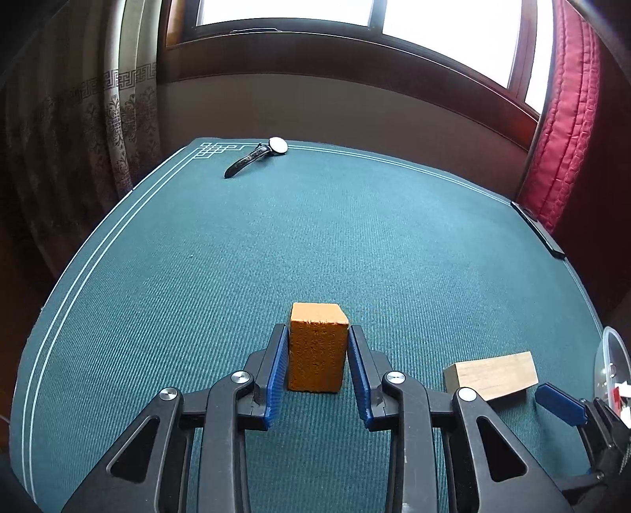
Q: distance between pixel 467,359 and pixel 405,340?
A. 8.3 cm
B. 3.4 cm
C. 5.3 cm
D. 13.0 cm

C

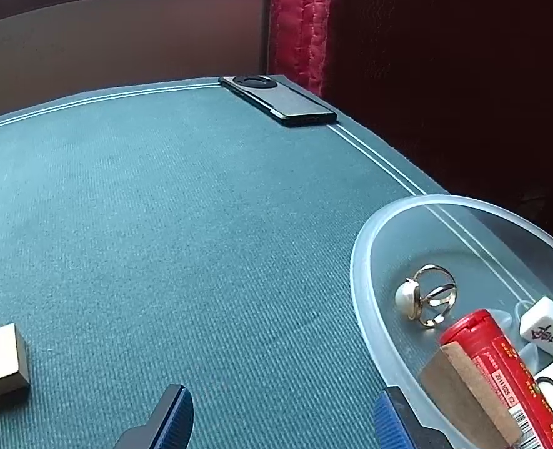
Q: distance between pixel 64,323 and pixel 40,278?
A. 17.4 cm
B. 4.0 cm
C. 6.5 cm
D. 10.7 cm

B

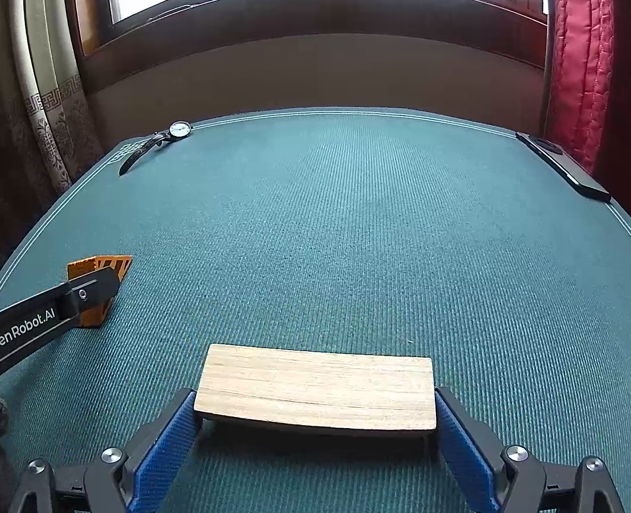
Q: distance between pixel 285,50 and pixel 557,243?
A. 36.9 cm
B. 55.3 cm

B

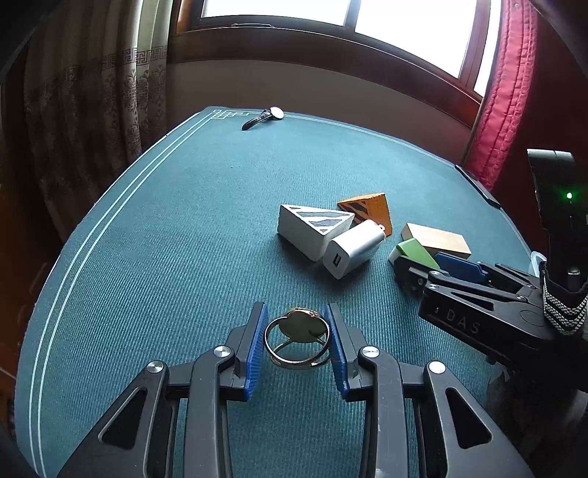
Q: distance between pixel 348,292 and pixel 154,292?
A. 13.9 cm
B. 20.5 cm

A

